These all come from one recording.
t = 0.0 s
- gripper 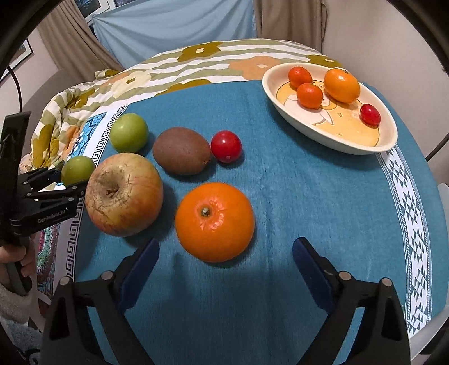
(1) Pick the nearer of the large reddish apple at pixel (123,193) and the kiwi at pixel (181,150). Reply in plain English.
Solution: Comparing how far the large reddish apple at pixel (123,193) and the kiwi at pixel (181,150) are from the camera, the nearer is the large reddish apple.
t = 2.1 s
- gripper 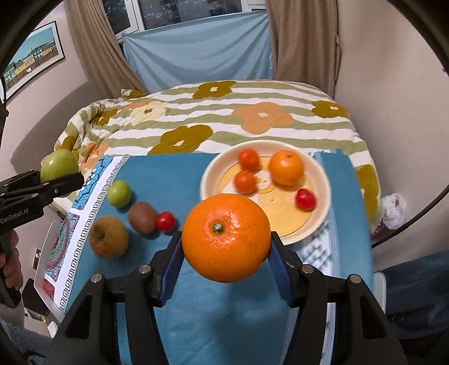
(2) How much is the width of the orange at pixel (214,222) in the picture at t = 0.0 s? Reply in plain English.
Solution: The physical width of the orange at pixel (214,222) in the picture at t = 0.0 s comes out to 5.3 centimeters.
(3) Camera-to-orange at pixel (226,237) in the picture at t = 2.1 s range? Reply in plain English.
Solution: The camera is separated from the orange at pixel (226,237) in the picture at t = 2.1 s by 8.7 centimeters.
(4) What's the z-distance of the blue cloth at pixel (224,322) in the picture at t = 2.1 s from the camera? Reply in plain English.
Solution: The blue cloth at pixel (224,322) in the picture at t = 2.1 s sits 17.2 centimeters from the camera.
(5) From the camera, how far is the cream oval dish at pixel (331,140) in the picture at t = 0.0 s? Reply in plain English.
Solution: Looking through the camera, the cream oval dish at pixel (331,140) in the picture at t = 0.0 s is about 13.1 centimeters away.
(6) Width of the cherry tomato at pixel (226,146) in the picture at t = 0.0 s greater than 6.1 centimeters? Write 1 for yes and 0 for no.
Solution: 0
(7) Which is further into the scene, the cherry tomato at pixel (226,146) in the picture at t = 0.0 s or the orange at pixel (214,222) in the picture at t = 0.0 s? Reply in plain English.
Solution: In terms of distance to the camera, between the cherry tomato at pixel (226,146) in the picture at t = 0.0 s and the orange at pixel (214,222) in the picture at t = 0.0 s the larger belongs to the cherry tomato.
